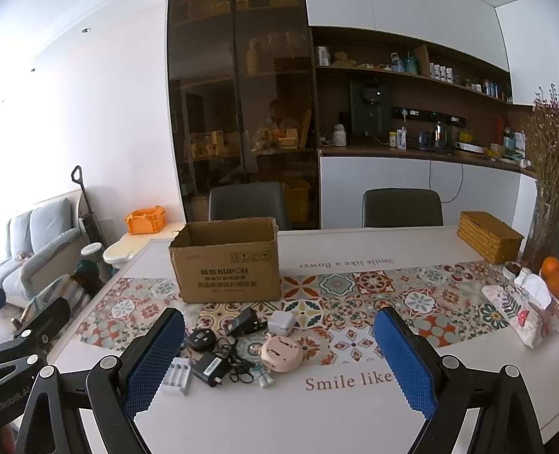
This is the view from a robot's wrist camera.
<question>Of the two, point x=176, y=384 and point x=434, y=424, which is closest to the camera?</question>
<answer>point x=434, y=424</answer>
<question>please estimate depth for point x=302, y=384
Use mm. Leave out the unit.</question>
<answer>341</answer>
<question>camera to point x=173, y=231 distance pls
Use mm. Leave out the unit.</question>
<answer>1672</answer>
